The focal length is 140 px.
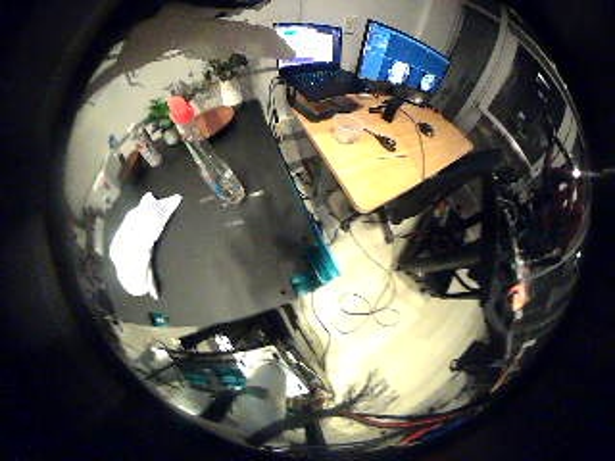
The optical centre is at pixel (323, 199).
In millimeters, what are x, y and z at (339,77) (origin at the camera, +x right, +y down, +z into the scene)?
(56, -545, 559)

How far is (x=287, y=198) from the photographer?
0.372 metres

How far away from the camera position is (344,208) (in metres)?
1.238

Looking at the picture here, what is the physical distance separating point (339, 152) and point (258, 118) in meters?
0.391

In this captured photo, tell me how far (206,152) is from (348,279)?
1.139 meters

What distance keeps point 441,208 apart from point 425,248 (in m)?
0.473

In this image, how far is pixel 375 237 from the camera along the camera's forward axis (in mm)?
1193

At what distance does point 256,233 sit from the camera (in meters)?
0.315

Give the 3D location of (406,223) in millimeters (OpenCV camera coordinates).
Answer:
(780, 291, 1298)

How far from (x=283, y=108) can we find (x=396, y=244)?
54.64 inches

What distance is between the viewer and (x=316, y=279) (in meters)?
0.297

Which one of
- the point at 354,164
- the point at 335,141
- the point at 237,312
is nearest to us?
the point at 237,312

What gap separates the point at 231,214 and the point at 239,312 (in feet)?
0.772

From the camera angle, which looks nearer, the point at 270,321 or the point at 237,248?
the point at 237,248

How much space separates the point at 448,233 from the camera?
39.39 inches

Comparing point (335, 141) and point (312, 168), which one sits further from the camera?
point (312, 168)

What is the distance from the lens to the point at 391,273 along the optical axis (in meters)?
1.044

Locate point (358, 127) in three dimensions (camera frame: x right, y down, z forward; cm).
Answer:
(11.8, -25.2, 51.2)

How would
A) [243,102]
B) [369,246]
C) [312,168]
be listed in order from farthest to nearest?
[312,168]
[369,246]
[243,102]

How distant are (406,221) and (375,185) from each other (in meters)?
1.110

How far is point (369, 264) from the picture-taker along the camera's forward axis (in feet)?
3.525

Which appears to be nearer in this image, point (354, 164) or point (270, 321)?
point (354, 164)

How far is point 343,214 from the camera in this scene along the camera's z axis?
3.965 ft
